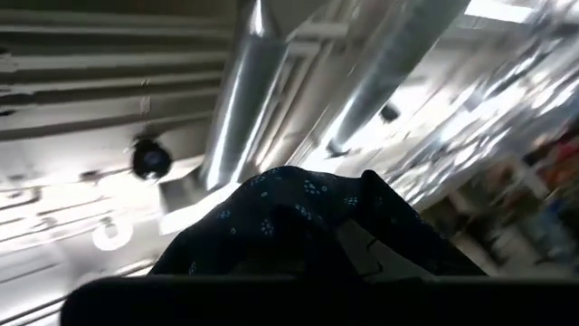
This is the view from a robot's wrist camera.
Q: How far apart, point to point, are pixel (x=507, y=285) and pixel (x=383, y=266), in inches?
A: approximately 1 in
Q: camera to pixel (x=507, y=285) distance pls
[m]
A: approximately 0.03 m
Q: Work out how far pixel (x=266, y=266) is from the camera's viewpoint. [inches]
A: approximately 2 in
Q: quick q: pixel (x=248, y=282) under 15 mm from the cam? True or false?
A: false
